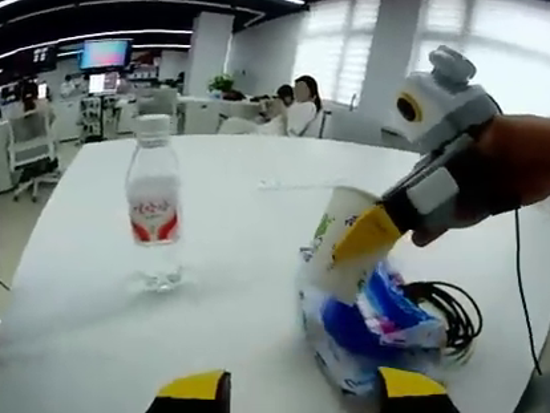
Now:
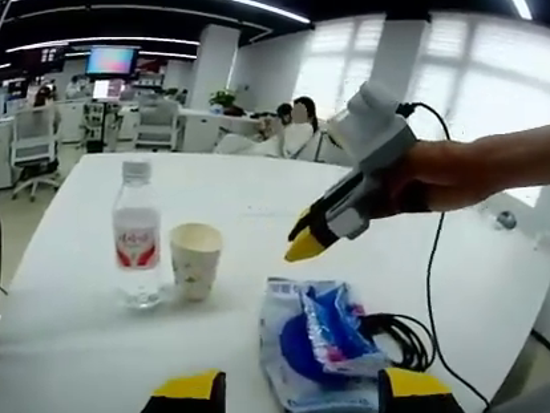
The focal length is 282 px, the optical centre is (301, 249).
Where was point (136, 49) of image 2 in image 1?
[129, 41]
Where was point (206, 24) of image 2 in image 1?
[198, 12]
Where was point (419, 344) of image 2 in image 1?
[462, 313]
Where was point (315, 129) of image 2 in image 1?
[318, 108]
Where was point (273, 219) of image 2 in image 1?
[291, 192]
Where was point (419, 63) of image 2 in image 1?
[418, 39]
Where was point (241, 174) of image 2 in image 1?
[251, 151]
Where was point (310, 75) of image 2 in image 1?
[308, 55]
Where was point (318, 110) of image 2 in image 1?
[320, 89]
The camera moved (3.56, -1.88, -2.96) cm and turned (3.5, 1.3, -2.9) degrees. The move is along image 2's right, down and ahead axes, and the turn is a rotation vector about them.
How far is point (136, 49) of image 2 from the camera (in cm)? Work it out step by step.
Same point in image 1: (129, 41)
Lens distortion: too large to triangulate
Depth by eye: about 216.6 cm
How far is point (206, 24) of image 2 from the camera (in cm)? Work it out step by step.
Same point in image 1: (198, 12)
Lens distortion: too large to triangulate
Depth by eye: about 433.8 cm
